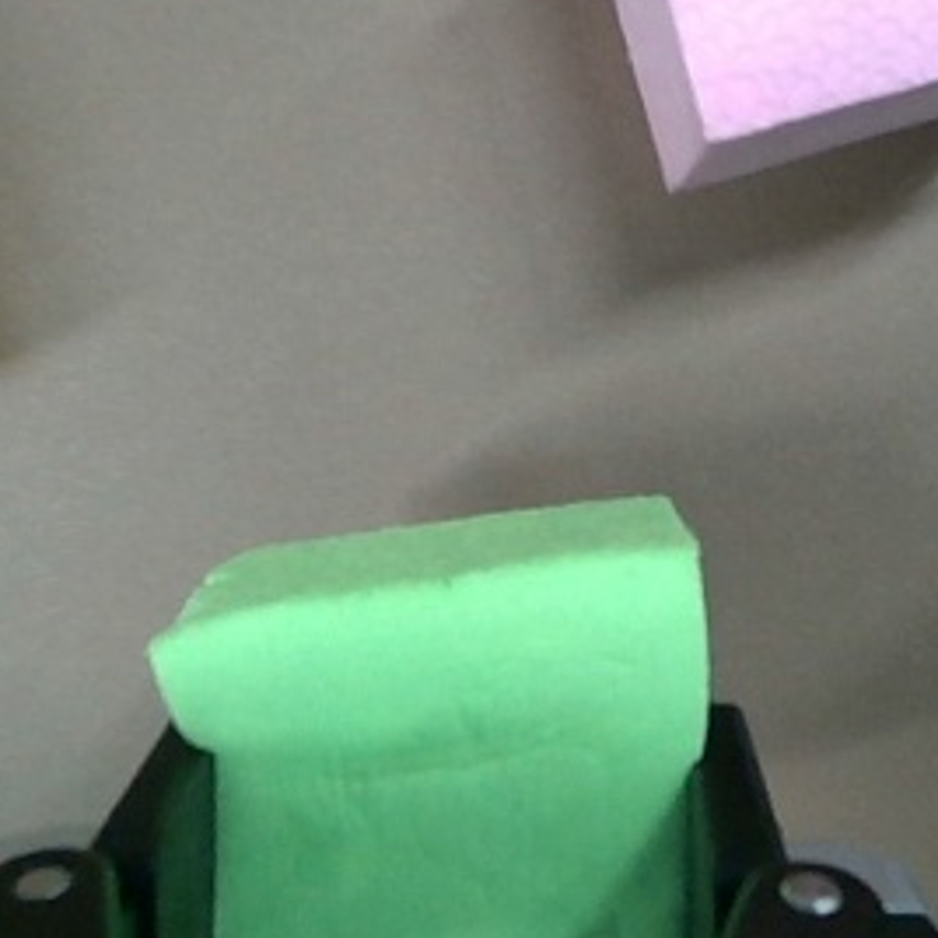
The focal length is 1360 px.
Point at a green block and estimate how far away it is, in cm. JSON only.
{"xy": [446, 719], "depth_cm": 13.7}
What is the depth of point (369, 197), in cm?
23.6
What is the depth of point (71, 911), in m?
0.11
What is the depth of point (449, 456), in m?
0.23
